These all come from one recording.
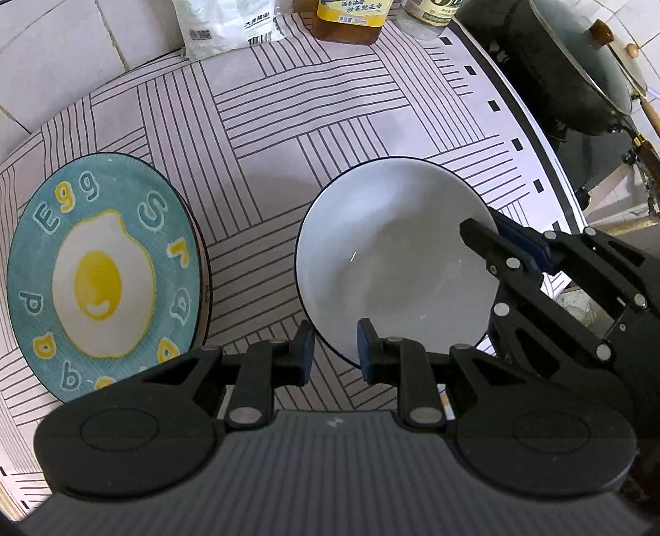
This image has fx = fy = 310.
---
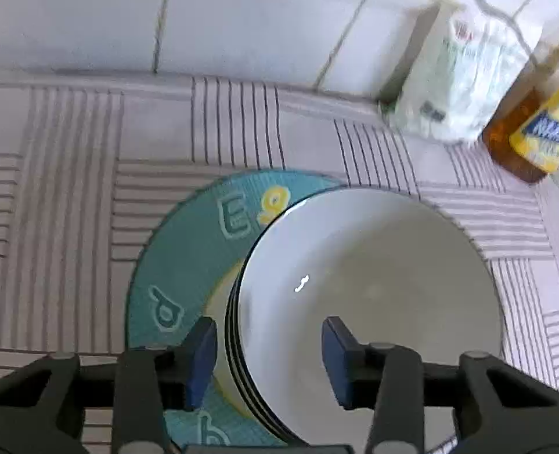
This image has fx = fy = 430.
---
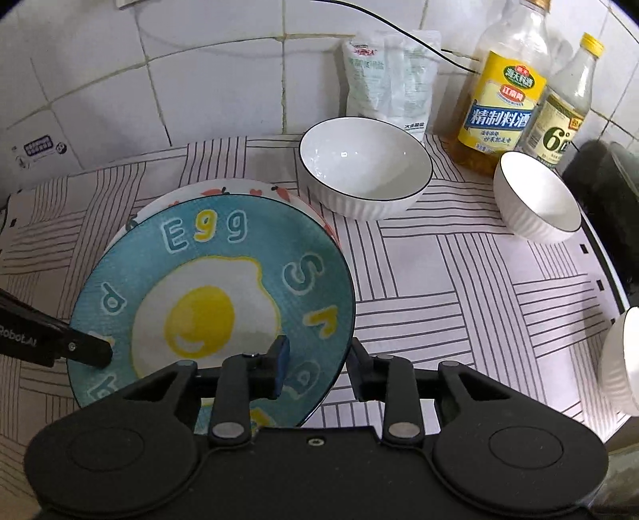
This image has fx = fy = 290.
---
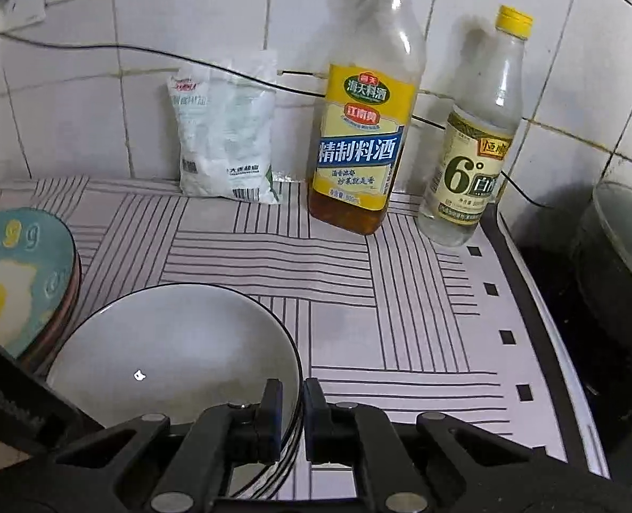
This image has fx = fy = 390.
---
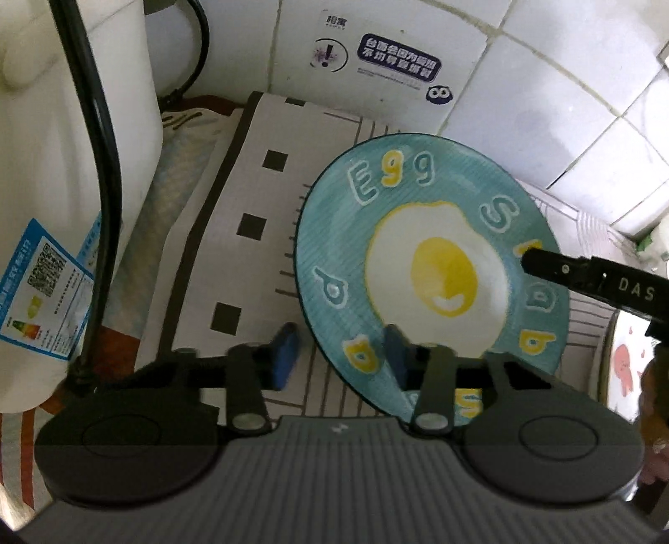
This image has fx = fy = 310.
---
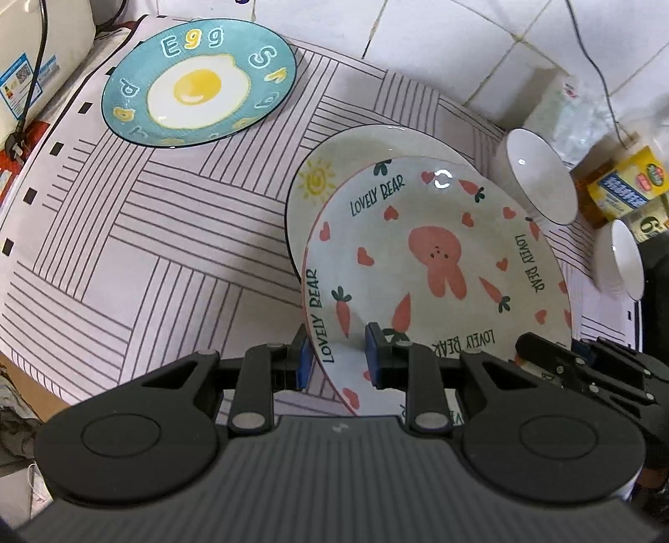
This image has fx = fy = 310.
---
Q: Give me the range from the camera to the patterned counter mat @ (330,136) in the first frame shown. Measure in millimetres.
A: Approximately 248 mm
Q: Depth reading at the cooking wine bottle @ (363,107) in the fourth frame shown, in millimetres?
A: Approximately 305 mm
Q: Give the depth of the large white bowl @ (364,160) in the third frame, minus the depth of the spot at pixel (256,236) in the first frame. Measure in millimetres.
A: 49 mm
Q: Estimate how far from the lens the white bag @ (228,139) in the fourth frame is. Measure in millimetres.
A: Approximately 345 mm
